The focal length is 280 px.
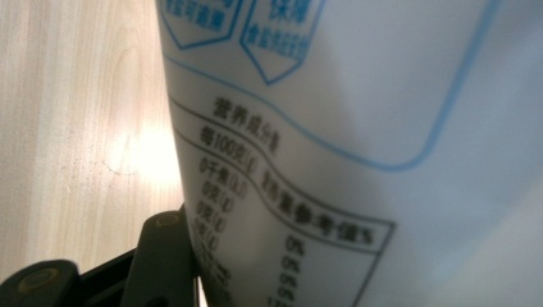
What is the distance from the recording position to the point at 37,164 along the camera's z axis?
0.128m

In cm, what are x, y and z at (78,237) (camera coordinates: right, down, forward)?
(-10.7, 4.7, 15.4)

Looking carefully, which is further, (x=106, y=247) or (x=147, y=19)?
(x=147, y=19)

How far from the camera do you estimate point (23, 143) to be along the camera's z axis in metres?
0.121

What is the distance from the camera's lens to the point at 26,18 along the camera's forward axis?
121mm

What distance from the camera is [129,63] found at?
0.642 feet

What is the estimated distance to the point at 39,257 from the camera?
130mm

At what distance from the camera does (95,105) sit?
0.536ft

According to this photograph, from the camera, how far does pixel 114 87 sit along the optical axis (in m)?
0.180

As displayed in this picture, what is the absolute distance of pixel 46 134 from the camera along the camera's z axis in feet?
0.432

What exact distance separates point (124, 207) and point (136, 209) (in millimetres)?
15

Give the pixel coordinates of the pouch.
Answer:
[359,128]

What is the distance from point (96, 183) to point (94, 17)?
9.8 centimetres

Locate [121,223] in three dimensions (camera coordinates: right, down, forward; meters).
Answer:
(-0.103, 0.048, 0.191)

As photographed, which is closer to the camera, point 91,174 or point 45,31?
point 45,31

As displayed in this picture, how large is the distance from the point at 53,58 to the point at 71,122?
0.105 ft
